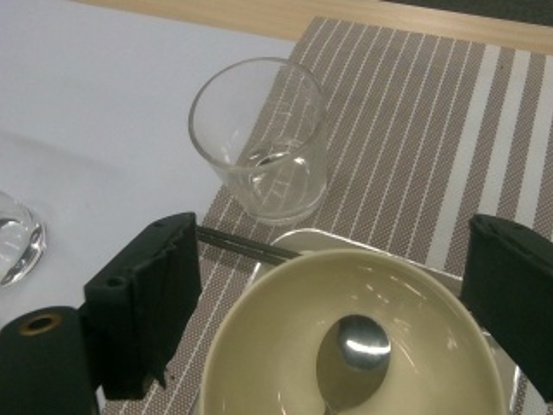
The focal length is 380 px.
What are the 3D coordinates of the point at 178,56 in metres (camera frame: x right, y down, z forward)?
(-0.089, -0.138, 0.347)

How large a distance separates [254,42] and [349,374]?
28.3cm

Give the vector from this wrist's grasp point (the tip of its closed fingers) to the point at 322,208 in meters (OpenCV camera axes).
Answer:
(0.017, -0.006, 0.147)

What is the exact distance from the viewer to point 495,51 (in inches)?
11.41

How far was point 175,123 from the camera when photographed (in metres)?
0.314

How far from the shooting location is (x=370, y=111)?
28.5cm

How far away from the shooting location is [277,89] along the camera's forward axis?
23.0 centimetres

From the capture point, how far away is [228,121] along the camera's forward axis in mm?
237

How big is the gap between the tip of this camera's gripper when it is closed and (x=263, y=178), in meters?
0.097

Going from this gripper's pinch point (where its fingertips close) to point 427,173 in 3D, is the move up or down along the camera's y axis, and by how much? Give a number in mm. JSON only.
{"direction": "up", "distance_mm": 30}

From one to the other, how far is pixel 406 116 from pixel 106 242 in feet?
0.789

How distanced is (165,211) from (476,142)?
0.230m

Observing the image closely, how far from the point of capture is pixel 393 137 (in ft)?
0.894

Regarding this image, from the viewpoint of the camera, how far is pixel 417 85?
0.944ft

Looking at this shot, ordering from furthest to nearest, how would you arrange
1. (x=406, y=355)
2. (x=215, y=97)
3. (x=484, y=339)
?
(x=215, y=97)
(x=406, y=355)
(x=484, y=339)

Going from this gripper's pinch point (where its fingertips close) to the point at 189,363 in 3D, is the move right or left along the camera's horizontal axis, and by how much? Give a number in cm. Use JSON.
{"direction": "left", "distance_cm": 6.8}

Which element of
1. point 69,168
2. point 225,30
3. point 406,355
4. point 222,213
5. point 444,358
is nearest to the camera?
point 444,358

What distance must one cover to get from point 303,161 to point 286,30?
0.672 feet

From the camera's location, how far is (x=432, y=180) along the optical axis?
0.830 feet

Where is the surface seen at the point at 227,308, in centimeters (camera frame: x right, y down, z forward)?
(-3.1, 6.5, 24.2)

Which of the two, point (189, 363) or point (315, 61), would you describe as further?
point (315, 61)

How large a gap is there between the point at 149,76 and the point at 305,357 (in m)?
0.274

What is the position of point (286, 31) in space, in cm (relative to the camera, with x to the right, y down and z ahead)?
(0.9, -16.3, 34.7)

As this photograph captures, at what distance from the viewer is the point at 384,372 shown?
0.188m

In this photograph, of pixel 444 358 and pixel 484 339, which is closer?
pixel 484 339

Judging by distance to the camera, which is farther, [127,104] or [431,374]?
[127,104]

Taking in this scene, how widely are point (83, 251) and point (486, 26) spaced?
376 mm
